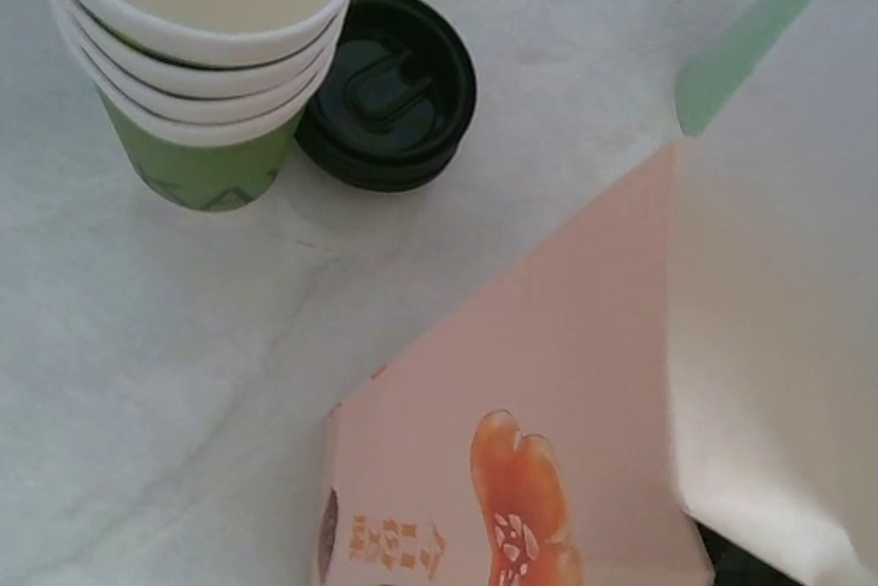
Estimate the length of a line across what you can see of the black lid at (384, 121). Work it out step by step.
Actual size ≈ 9.3 cm
Edge pixels: (358, 185), (431, 10)
Size in the image = sqrt((431 - 358)^2 + (185 - 10)^2) = 190 px
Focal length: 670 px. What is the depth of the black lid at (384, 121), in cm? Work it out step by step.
Distance = focal length * actual size / size in the image = 670 * 9.3 / 190 = 32.8 cm
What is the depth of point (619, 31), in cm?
44.7
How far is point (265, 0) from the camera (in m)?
0.188
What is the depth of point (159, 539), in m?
0.285
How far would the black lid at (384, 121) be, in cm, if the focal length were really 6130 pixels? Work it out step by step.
Distance = focal length * actual size / size in the image = 6130 * 9.3 / 190 = 300.0 cm
